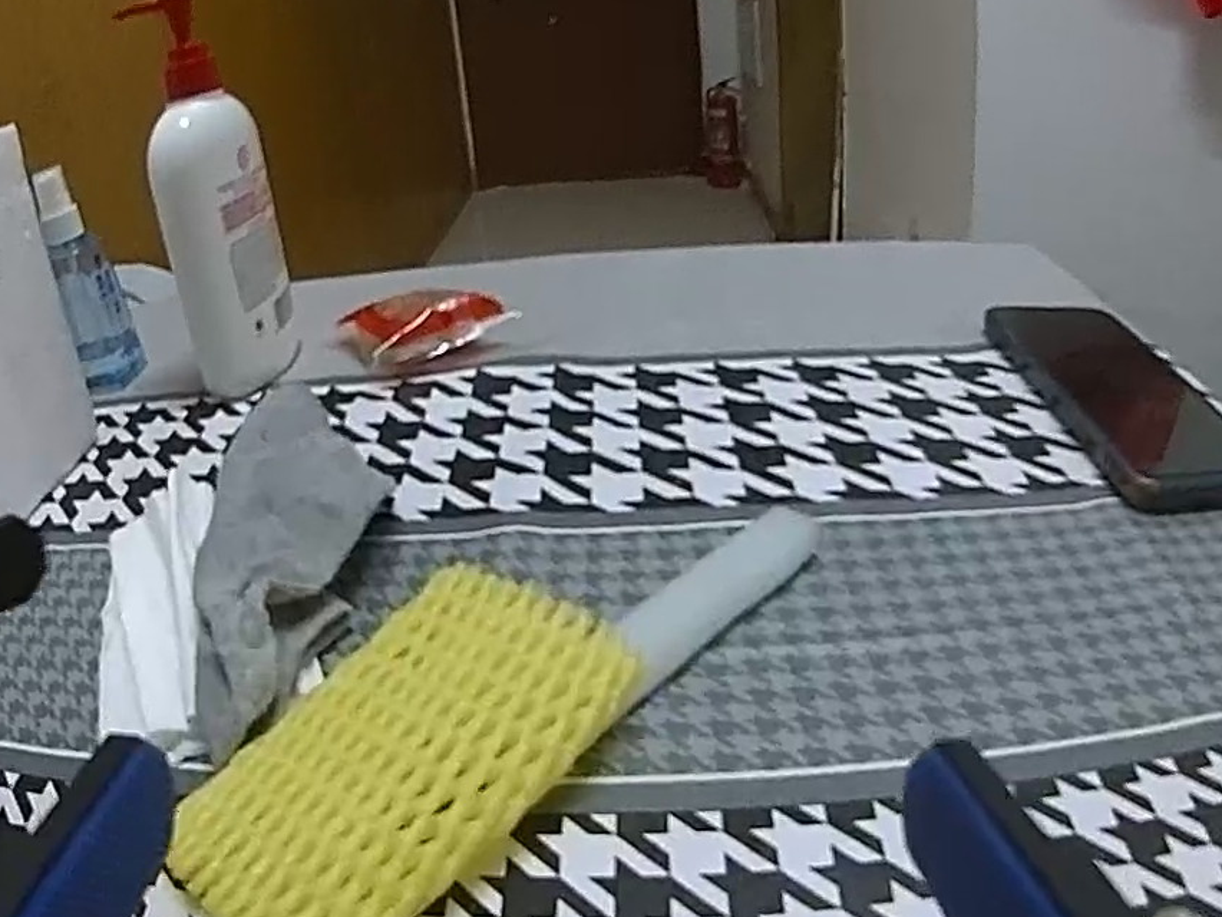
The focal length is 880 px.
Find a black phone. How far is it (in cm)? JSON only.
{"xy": [1161, 442], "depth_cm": 27.4}
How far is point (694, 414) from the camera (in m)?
0.350
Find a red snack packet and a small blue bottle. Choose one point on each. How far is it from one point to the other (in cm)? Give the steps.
Red snack packet: pixel (403, 333), depth ~ 39.7 cm
Small blue bottle: pixel (101, 319), depth ~ 43.2 cm
Difference in the image plane ~ 17.8 cm
Depth difference = 43.2 - 39.7 = 3.5 cm
Distance = sqrt(difference in the image plane**2 + depth difference**2) = sqrt(17.8**2 + 3.5**2) = 18.1 cm
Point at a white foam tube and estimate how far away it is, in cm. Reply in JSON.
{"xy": [681, 617], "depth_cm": 23.4}
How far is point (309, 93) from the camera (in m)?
1.884
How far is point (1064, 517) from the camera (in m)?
0.265
